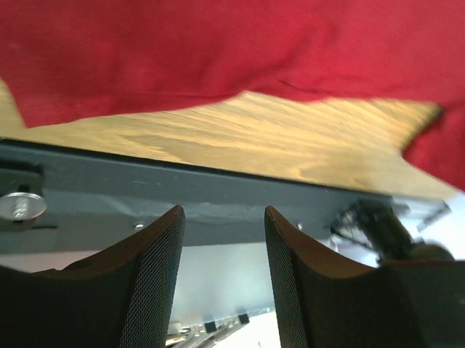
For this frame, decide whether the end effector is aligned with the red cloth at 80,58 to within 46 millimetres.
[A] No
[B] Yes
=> A
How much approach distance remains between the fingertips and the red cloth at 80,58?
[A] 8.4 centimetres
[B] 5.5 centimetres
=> B
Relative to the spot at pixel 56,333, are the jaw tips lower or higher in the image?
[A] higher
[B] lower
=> A
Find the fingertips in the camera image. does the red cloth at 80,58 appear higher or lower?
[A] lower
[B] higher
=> B
